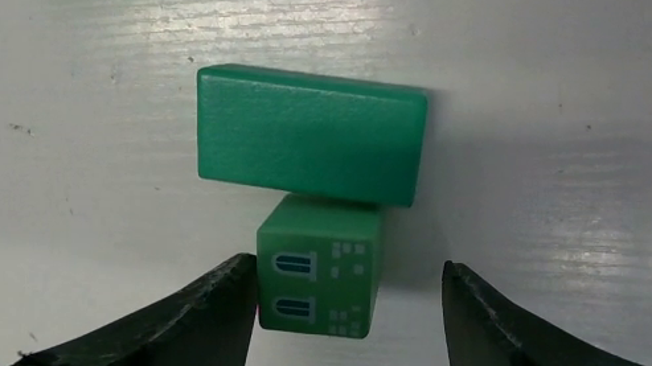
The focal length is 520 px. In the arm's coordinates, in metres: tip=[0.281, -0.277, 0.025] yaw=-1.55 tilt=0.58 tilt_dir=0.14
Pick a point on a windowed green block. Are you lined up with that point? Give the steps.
Windowed green block: at (319, 246)
Where the gripper would land: (346, 270)
Error right in the image ~ -0.005 m
Error up in the image ~ 0.014 m
Image right, in the arm's axes = (cos(yaw), sin(yaw)) = (cos(-1.55), sin(-1.55)) = (0.021, -1.000)
Image up, in the arm's axes = (-sin(yaw), cos(yaw)) = (1.000, 0.021)
Move = error right * image right + error up * image up = -0.005 * (0.021, -1.000) + 0.014 * (1.000, 0.021) = (0.014, 0.005) m
Target = tip + move = (0.281, -0.277) + (0.014, 0.005) = (0.295, -0.272) m
Length of the move = sqrt(0.014**2 + 0.005**2) = 0.015 m
Lined up (within 0.02 m)? 0.015 < 0.02, so yes
